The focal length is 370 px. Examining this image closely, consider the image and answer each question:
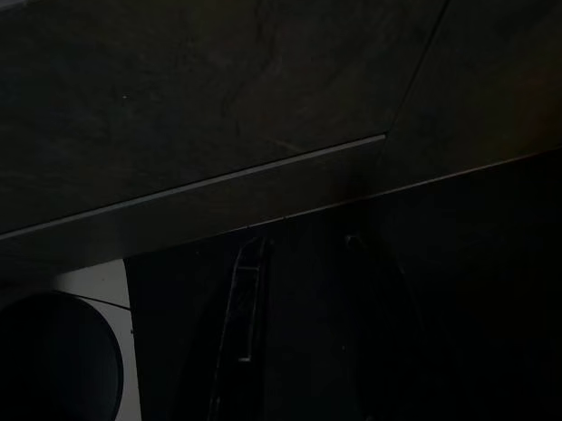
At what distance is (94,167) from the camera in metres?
0.321

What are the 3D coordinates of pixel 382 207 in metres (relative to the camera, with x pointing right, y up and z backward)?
(0.188, 0.006, -0.678)

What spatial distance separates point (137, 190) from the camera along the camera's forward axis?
38.9 cm

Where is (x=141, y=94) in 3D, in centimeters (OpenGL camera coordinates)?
(-9.2, 7.7, -24.2)

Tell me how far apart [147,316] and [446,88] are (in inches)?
23.99

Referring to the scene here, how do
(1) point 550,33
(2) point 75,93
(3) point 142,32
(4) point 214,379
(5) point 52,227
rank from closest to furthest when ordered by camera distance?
(4) point 214,379, (3) point 142,32, (2) point 75,93, (1) point 550,33, (5) point 52,227

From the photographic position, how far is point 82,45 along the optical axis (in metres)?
0.193

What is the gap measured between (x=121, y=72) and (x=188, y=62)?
4.0 cm

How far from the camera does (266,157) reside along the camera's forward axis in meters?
0.382

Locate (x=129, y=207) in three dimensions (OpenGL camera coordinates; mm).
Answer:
(-177, 4, -429)

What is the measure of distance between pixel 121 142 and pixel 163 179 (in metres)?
0.087

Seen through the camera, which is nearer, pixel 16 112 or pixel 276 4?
pixel 276 4

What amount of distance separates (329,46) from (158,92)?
0.117m

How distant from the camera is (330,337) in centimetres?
64.1

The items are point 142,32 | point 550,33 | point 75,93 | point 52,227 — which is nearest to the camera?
point 142,32

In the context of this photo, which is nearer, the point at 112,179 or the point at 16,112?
the point at 16,112

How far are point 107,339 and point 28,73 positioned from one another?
580 mm

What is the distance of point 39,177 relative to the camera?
0.314m

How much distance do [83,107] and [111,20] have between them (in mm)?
77

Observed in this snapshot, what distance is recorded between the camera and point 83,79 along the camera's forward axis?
0.216 metres

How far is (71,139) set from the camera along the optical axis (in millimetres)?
272

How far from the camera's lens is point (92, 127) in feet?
0.863

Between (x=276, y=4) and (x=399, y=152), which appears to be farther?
(x=399, y=152)
